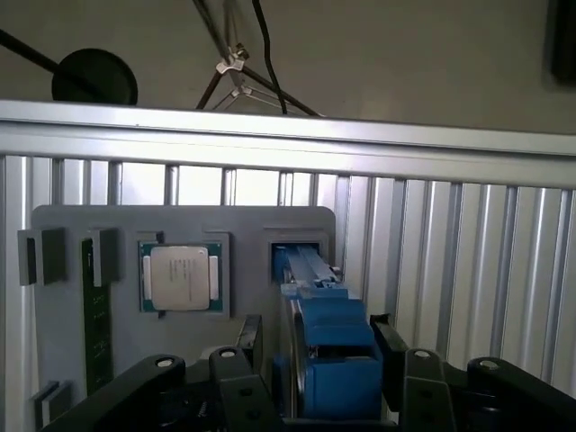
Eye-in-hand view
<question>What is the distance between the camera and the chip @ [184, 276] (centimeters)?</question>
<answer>That's 22.9 centimeters.</answer>
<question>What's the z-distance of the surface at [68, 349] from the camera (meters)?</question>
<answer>The surface at [68, 349] sits about 0.244 meters away.</answer>
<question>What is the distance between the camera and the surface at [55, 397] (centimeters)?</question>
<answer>Depth: 23.0 centimeters.</answer>
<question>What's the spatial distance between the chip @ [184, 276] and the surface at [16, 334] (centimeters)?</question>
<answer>I get 13.4 centimeters.</answer>
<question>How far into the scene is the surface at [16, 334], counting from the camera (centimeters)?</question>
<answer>That's 24.8 centimeters.</answer>
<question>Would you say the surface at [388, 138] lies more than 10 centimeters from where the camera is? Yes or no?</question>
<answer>Yes</answer>
